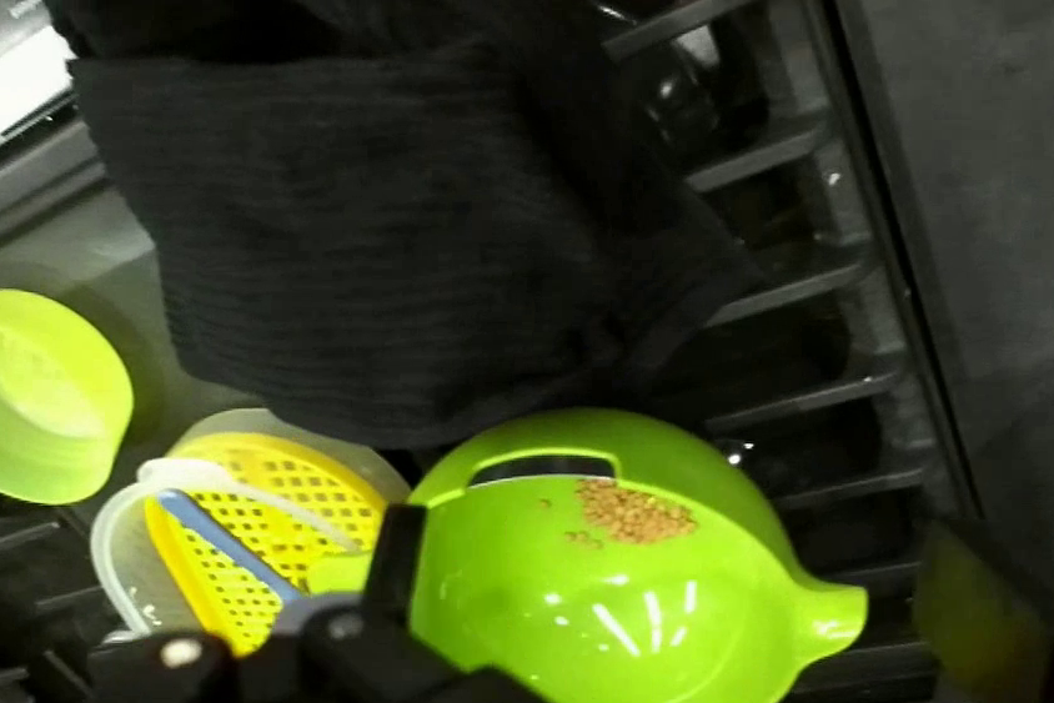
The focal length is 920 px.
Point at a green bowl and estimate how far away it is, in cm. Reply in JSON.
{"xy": [664, 632], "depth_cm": 46.3}
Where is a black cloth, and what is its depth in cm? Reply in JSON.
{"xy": [442, 254], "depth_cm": 26.2}
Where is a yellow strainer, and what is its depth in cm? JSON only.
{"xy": [270, 463], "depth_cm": 45.1}
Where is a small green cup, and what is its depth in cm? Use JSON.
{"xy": [4, 370], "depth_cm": 50.4}
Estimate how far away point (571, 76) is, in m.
0.25
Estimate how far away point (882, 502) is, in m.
0.46
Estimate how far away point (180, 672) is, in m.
0.10
